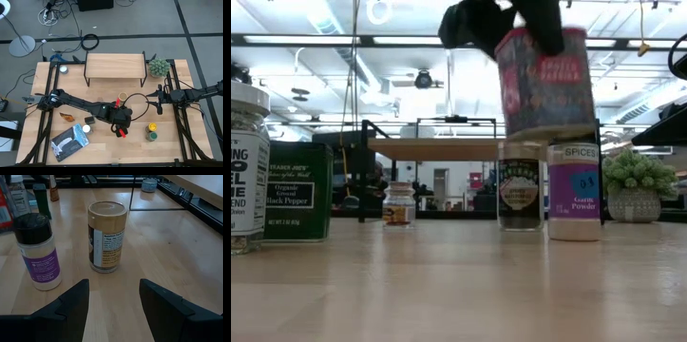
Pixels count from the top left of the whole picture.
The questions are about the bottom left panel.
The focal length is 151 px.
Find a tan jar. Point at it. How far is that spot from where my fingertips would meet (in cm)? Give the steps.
Where the fingertips would meet: pixel (114, 283), depth ≈ 10.9 cm
Tan jar: pixel (108, 236), depth ≈ 22.4 cm
Ahead = object depth - fingertip depth = 22.4 - 10.9 = 11.5 cm
Right of the fingertips ≈ 0.1 cm
Down from the fingertips ≈ -5.1 cm
Total distance = sqrt(ahead^2 + right^2 + down^2) = sqrt(11.5^2 + 0.1^2 + (-5.1)^2) = 12.6 cm
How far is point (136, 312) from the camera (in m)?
0.219
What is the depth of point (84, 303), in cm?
8.7
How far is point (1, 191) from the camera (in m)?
0.320
